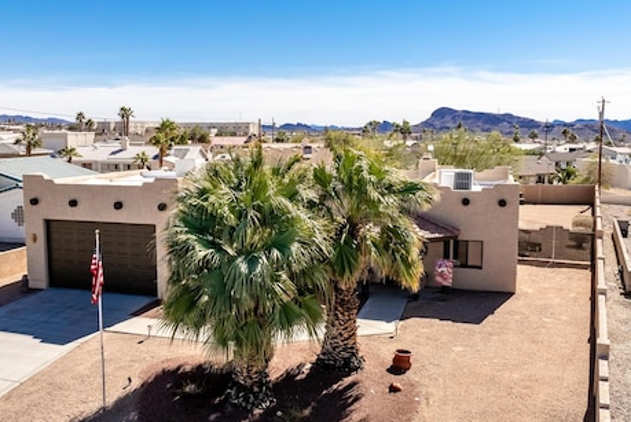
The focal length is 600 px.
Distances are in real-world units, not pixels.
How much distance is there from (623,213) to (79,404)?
135 feet

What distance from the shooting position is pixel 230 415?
12.2 metres

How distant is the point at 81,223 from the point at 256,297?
12.5 metres

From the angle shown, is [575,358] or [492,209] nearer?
[575,358]

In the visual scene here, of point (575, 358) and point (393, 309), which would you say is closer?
point (575, 358)

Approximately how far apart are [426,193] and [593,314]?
807 centimetres

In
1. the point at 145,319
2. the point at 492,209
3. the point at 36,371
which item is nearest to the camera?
the point at 36,371

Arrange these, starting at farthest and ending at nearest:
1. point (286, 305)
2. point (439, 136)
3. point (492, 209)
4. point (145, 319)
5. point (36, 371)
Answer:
1. point (439, 136)
2. point (492, 209)
3. point (145, 319)
4. point (36, 371)
5. point (286, 305)

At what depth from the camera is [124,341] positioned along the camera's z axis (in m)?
16.6

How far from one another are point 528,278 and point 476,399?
11791 millimetres

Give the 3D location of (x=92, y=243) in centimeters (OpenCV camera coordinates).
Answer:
(-800, 119, 2128)

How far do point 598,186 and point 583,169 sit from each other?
19.1m

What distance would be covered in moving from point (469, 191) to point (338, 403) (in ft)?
37.5

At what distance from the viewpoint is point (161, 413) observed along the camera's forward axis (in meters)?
12.4

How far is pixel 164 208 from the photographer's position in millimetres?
19946

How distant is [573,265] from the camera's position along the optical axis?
2602cm

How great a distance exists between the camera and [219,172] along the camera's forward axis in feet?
42.5

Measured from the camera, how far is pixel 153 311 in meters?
19.2

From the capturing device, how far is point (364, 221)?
45.0 feet

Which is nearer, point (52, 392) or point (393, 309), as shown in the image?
point (52, 392)

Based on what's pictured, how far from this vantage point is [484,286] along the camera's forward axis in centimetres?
2218

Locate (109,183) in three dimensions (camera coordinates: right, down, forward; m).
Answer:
(-7.34, -0.98, 21.09)

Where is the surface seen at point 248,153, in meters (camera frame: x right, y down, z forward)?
(-1.52, -1.30, 13.50)
